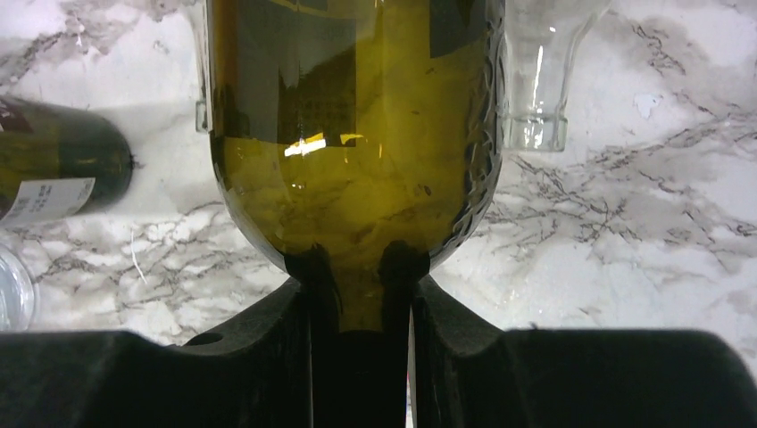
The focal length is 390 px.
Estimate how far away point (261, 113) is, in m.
0.086
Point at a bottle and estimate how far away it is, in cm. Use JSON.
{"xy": [67, 164], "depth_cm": 22.1}
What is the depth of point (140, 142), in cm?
27.4
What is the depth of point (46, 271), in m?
0.296
